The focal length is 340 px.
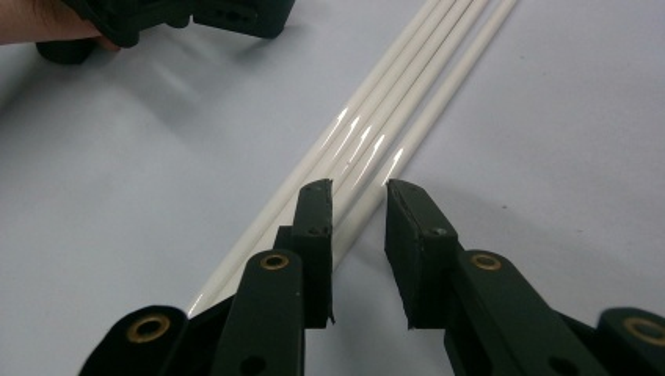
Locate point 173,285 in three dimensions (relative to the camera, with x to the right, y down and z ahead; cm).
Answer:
(-6.2, 3.9, 13.4)

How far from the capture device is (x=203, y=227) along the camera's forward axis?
0.452ft

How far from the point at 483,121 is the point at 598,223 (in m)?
0.046

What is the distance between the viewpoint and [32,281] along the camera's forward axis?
15.6 centimetres

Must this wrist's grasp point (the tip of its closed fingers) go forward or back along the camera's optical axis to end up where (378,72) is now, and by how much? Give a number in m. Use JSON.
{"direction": "forward", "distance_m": 0.020}

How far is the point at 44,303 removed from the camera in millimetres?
151

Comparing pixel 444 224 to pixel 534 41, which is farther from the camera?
pixel 534 41

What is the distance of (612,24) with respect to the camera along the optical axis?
0.113 m

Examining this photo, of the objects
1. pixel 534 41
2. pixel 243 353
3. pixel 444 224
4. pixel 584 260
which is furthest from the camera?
pixel 534 41

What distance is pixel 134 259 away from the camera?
143 mm

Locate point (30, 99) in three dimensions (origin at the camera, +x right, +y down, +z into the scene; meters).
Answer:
(-0.180, -0.053, 0.203)

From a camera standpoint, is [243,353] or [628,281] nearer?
[243,353]

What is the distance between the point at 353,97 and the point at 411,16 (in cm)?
4.3

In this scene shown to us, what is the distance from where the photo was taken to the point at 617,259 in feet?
0.310

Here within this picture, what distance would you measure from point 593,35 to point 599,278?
8.0 centimetres

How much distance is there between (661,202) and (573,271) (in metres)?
0.031

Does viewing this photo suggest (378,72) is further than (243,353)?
Yes

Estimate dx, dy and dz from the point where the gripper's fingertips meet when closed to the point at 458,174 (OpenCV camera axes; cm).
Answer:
(3.4, -1.1, 0.2)

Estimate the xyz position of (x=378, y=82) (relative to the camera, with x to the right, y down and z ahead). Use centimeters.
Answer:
(1.8, -4.1, 13.1)

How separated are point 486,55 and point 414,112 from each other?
0.033m

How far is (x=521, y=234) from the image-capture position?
103mm

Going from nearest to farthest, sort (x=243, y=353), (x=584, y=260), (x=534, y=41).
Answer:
(x=243, y=353) → (x=584, y=260) → (x=534, y=41)

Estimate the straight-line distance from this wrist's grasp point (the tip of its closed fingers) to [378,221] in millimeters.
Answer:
10

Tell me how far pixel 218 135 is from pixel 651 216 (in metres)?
0.153

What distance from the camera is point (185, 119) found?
0.159 metres

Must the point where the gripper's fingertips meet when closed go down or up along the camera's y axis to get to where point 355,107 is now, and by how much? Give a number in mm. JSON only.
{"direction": "up", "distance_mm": 37}

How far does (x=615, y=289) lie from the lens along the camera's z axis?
0.093 meters
